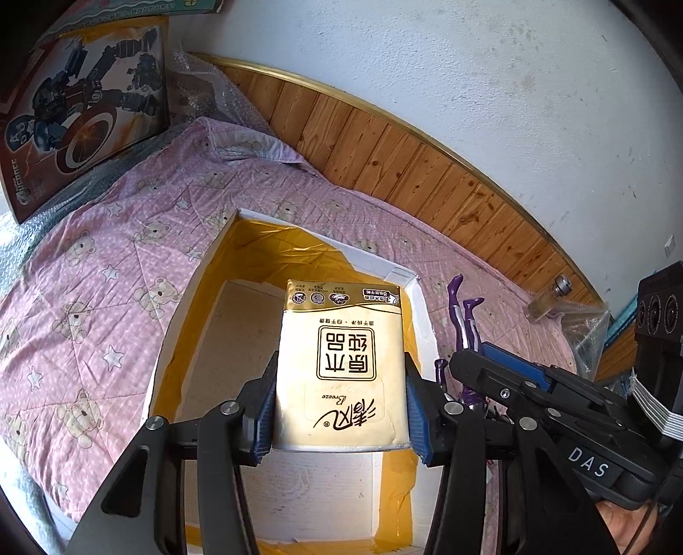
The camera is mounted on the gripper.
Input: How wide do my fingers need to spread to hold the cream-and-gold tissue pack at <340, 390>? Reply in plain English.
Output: The cream-and-gold tissue pack at <340, 390> is roughly 49 millimeters across.
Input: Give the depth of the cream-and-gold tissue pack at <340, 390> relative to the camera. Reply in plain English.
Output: The cream-and-gold tissue pack at <340, 390> lies at roughly 91 millimeters from the camera.
